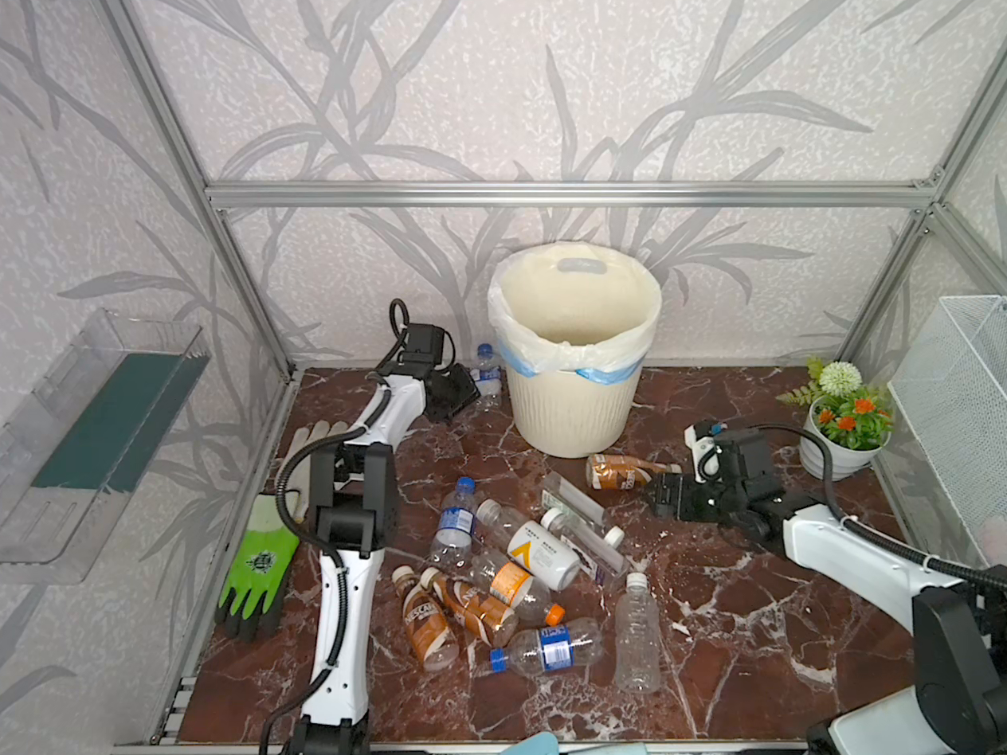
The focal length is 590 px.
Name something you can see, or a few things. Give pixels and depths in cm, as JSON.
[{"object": "brown coffee drink bottle", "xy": [604, 471], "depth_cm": 100.2}, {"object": "empty clear bottle white cap", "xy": [638, 603], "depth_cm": 85.1}, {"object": "white ribbed trash bin", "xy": [574, 340], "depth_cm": 85.7}, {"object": "brown bottle white cap", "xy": [427, 620], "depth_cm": 83.9}, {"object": "translucent white bin liner", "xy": [559, 305], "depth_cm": 105.2}]
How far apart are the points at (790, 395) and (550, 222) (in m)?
0.530
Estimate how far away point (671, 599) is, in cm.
91.5
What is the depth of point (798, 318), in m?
1.212
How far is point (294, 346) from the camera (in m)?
1.248
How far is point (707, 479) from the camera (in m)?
0.818
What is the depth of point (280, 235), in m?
1.046
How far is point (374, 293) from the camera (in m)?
1.152
